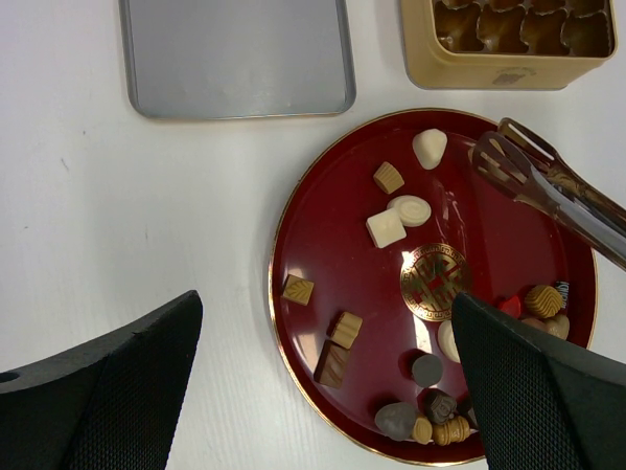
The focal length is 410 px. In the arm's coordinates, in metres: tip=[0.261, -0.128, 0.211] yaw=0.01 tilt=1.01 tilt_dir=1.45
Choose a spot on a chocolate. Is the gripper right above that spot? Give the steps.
Chocolate: pixel (440, 405)
Where the gripper would land: (281, 303)
Error right in the picture ≈ 0.133 m
Error up in the picture ≈ -0.086 m
Picture right, in the arm's axes = (cos(yaw), sin(yaw)) = (cos(0.01), sin(0.01)) = (1.000, 0.010)
Picture up, in the arm's axes = (-sin(yaw), cos(yaw)) = (-0.010, 1.000)
Move = error right · picture right + error up · picture up = 0.133 · (1.000, 0.010) + (-0.086) · (-0.010, 1.000) = (0.134, -0.085) m
Target = tip + move = (0.261, -0.128) + (0.134, -0.085) = (0.395, -0.213) m
Length of the move = √(0.134² + (-0.085)²) = 0.159 m
Lined up (within 0.02 m)? 0.159 ≥ 0.02, so no
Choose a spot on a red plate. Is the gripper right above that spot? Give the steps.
Red plate: pixel (514, 250)
Where the gripper would land: (281, 303)
Error right in the picture ≈ 0.217 m
Error up in the picture ≈ 0.048 m
Picture right, in the arm's axes = (cos(yaw), sin(yaw)) = (cos(0.01), sin(0.01)) = (1.000, 0.010)
Picture up, in the arm's axes = (-sin(yaw), cos(yaw)) = (-0.010, 1.000)
Move = error right · picture right + error up · picture up = 0.217 · (1.000, 0.010) + 0.048 · (-0.010, 1.000) = (0.217, 0.050) m
Target = tip + move = (0.261, -0.128) + (0.217, 0.050) = (0.478, -0.078) m
Length of the move = √(0.217² + 0.050²) = 0.223 m
Lined up (within 0.02 m)? 0.223 ≥ 0.02, so no
